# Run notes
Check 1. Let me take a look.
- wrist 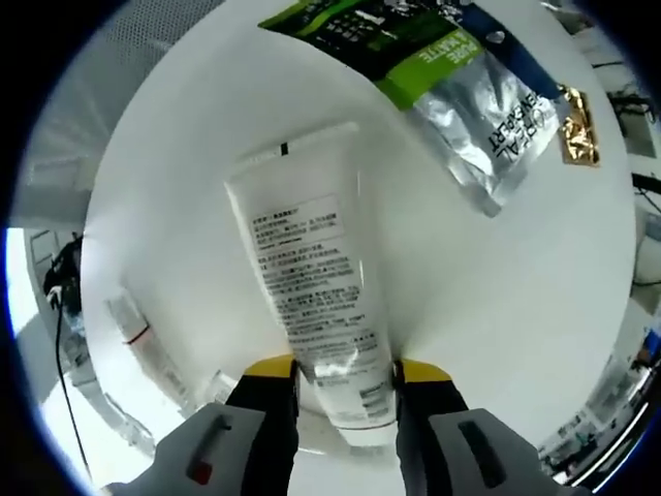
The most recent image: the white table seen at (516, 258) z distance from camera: 96 millimetres
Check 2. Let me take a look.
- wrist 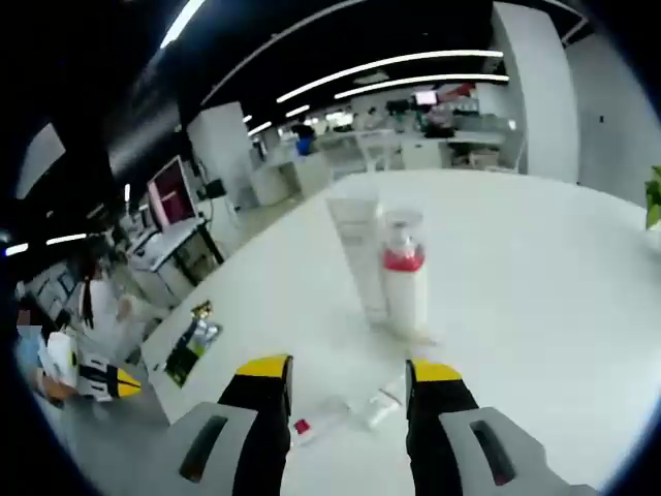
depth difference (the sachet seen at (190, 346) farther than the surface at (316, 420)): 131 millimetres
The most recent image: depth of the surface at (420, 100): 3379 millimetres
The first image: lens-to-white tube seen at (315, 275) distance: 79 millimetres
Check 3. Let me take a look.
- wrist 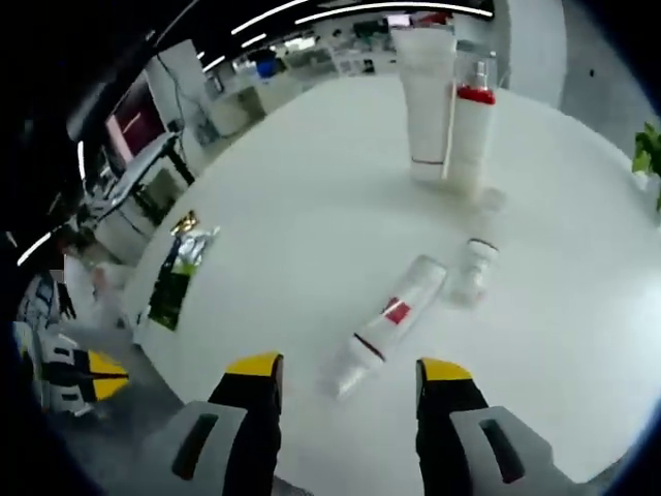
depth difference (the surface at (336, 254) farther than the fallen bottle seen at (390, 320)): 76 millimetres
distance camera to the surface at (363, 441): 118 millimetres
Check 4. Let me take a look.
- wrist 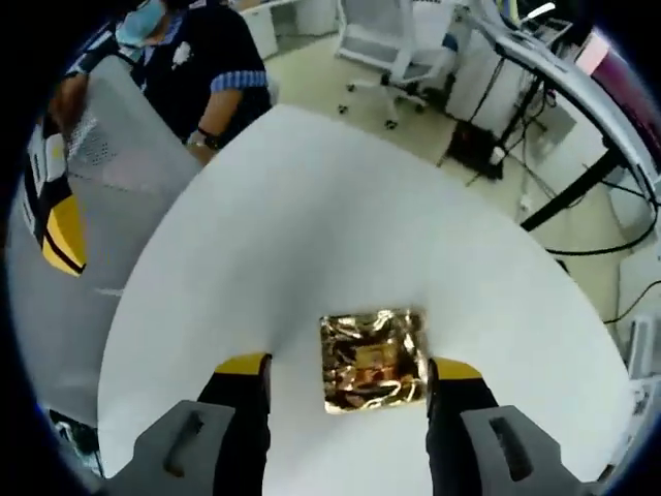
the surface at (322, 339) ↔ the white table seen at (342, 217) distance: 81 millimetres
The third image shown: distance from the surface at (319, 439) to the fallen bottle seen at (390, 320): 110 millimetres
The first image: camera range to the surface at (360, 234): 82 millimetres
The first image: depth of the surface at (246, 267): 102 millimetres
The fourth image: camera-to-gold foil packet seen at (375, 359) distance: 120 millimetres
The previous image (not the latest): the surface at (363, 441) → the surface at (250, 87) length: 3625 millimetres
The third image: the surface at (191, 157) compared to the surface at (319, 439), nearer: the surface at (319, 439)
